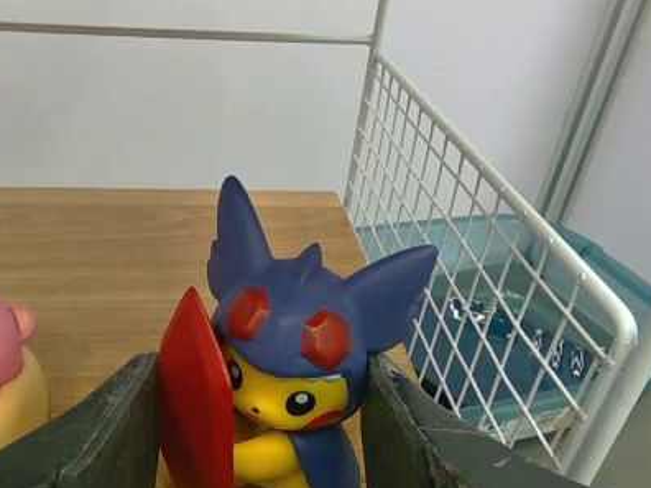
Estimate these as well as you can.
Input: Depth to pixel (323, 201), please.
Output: ~30 cm
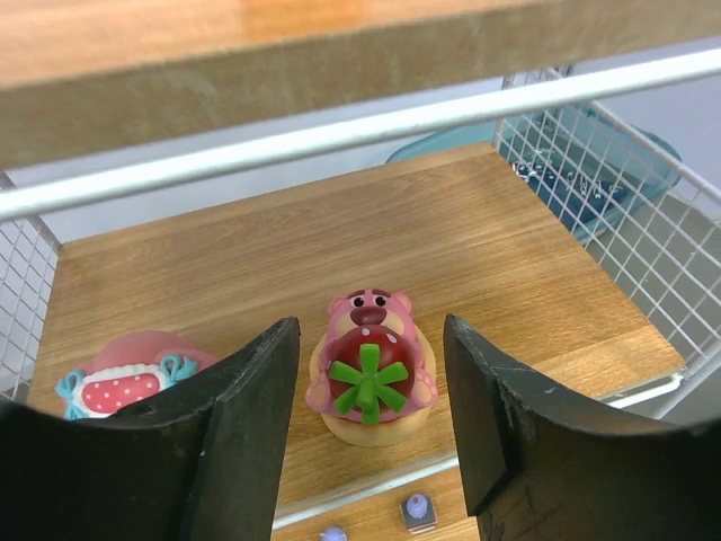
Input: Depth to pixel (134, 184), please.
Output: ~5 cm
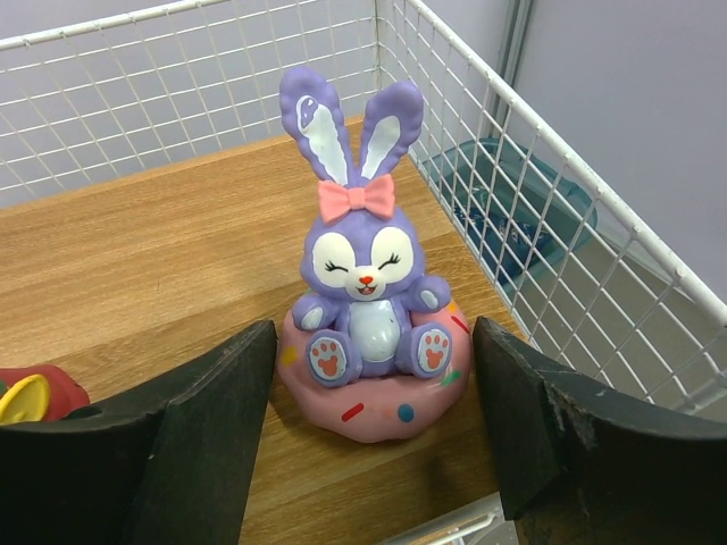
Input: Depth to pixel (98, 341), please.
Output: ~16 cm
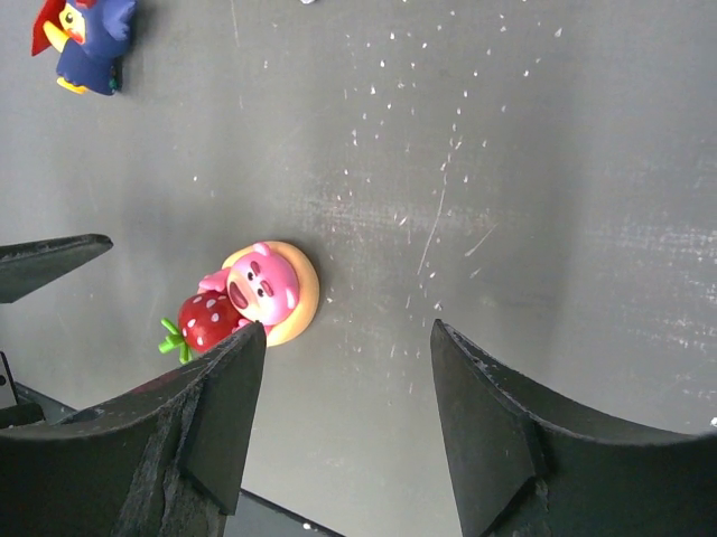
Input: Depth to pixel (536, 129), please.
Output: ~17 cm
